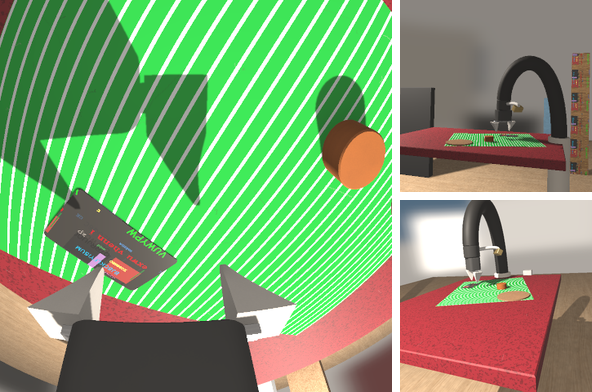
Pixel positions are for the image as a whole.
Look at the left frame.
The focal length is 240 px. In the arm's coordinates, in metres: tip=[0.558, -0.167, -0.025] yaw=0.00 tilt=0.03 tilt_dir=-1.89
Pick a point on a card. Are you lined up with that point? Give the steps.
Card: at (107, 242)
Spot straight below the gripper: (161, 241)
Offset right in the picture ≈ -0.037 m
Offset up in the picture ≈ 0.001 m
Picture right, in the arm's axes = (cos(yaw), sin(yaw)) = (cos(0.00), sin(0.00)) = (1.000, 0.000)
Picture up, in the arm's axes = (-sin(yaw), cos(yaw)) = (0.000, 1.000)
Move = offset right × picture right + offset up × picture up = -0.037 × (1.000, 0.000) + 0.001 × (0.000, 1.000) = (-0.037, 0.001) m
New position = tip + move = (0.558, -0.167) + (-0.037, 0.001) = (0.521, -0.166) m
Length of the move = √((-0.037)² + 0.001²) = 0.037 m
Lined up (within 0.02 m)? 0.037 ≥ 0.02, so no
